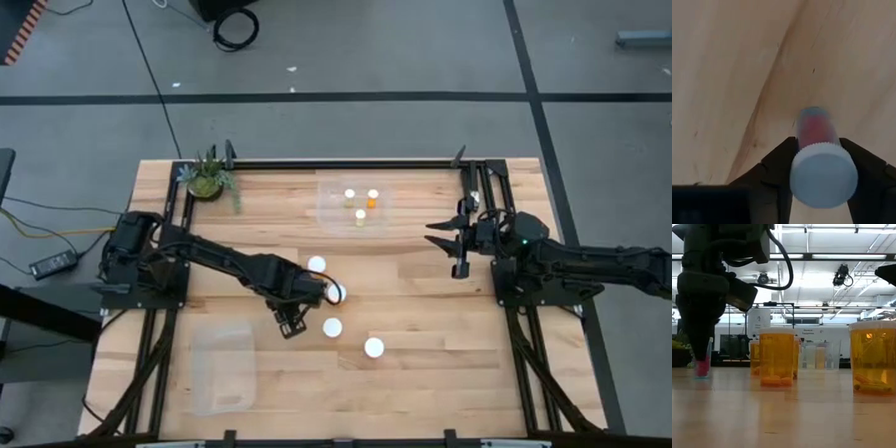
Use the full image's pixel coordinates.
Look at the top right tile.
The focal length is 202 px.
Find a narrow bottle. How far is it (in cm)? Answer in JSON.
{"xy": [819, 158], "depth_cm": 7.2}
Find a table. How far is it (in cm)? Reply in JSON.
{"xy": [694, 81], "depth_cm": 12.7}
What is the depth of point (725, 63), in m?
0.125
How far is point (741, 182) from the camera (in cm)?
6.1
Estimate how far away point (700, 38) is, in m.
0.120
